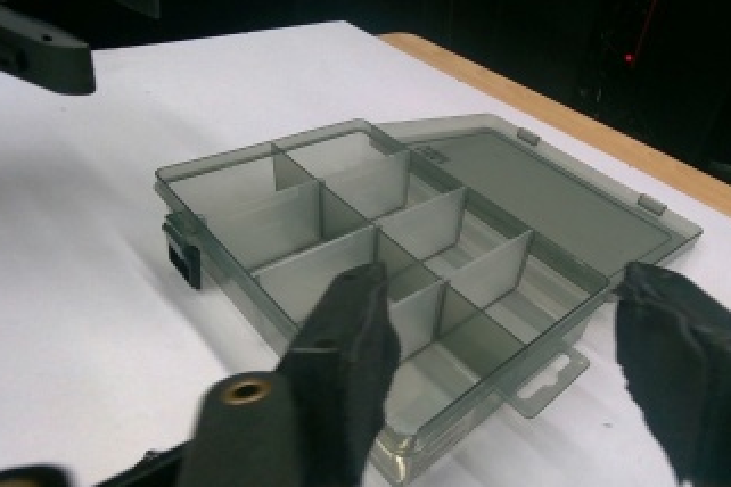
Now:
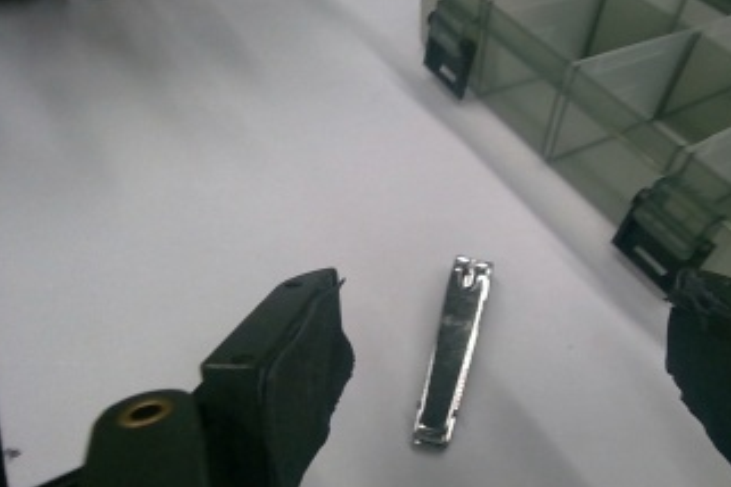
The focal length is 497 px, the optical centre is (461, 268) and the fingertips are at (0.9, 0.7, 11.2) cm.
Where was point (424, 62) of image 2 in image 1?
[169, 258]
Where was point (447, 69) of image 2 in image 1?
[182, 266]
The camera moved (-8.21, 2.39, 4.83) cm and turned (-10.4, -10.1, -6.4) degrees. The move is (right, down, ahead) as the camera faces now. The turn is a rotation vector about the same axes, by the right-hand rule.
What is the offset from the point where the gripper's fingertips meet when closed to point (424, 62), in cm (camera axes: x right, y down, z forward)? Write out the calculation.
In image 1: (169, 258)
Lens distortion: small
With the camera's turn undone = (169, 258) rotated by (10.4, 10.1, 6.4) degrees = (279, 145)
Shift in x = 279 - 424 = -145 px
Pixels from centre = 279 - 461 = -182 px
Depth = (focal length × move right - pixels from centre × move ahead) / shift = (497 × (-8.21) - (-182) × 4.83) / (-145) = (-4080.37 - (-879.06)) / (-145) = -3201.31 / (-145) = 22.1 cm
Right of the camera = (x - centre x) × depth / focal length = (424 - 461) × 22.1 / 497 = -1.6 cm
Down from the camera = (y - centre y) × depth / focal length = (62 - 268) × 22.1 / 497 = -9.2 cm
From the fingertips = (right, down, depth) - fingertips = (-1.6, -9.2, 22.1) - (0.9, 0.7, 11.2) = (-2.5, -9.9, 10.9) cm
If I closed now, would that point be between the fingertips? no
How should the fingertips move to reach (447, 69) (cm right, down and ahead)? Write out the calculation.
In image 1: (182, 266)
Lens distortion: small
With the camera's turn undone = (182, 266) rotated by (10.4, 10.1, 6.4) degrees = (290, 153)
Shift in x = 290 - 447 = -157 px
Pixels from centre = 290 - 461 = -171 px
Depth = (focal length × move right - pixels from centre × move ahead) / shift = (497 × (-8.21) - (-171) × 4.83) / (-157) = (-4080.37 - (-825.93)) / (-157) = -3254.44 / (-157) = 20.7 cm
Right of the camera = (x - centre x) × depth / focal length = (447 - 461) × 20.7 / 497 = -0.6 cm
Down from the camera = (y - centre y) × depth / focal length = (69 - 268) × 20.7 / 497 = -8.3 cm
From the fingertips = (right, down, depth) - fingertips = (-0.6, -8.3, 20.7) - (0.9, 0.7, 11.2) = (-1.5, -9.0, 9.5) cm
If I closed now, would that point be between the fingertips? no
